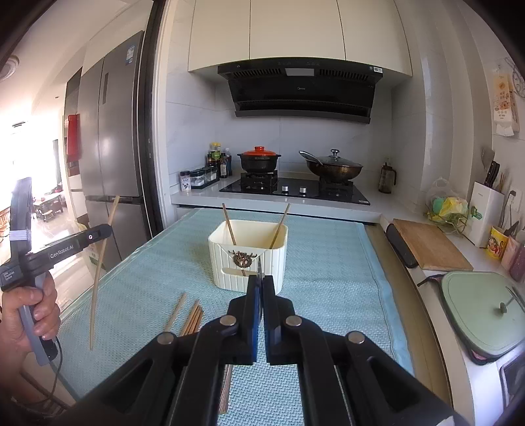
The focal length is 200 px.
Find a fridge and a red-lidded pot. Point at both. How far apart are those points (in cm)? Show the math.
Fridge: pixel (108, 162), depth ≈ 95.6 cm
Red-lidded pot: pixel (259, 160), depth ≈ 104.3 cm
Offset across the image ≈ 95.1 cm
Depth offset = 104.3 − 95.6 = 8.7 cm
Total distance = √(offset across the image² + depth offset²) = √(95.1² + 8.7²) = 95.5 cm
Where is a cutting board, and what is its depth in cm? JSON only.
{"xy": [430, 247], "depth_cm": 43.3}
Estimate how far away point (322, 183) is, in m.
1.00
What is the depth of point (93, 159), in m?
1.00
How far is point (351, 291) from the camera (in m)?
0.43
